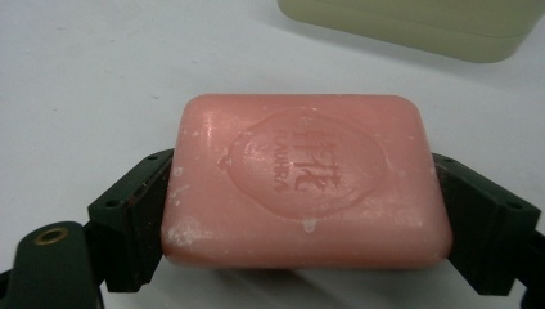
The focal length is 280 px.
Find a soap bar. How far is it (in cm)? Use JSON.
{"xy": [305, 189], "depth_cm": 7.1}
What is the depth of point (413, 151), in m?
0.076
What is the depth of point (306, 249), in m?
0.066
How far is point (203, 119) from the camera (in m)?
0.082
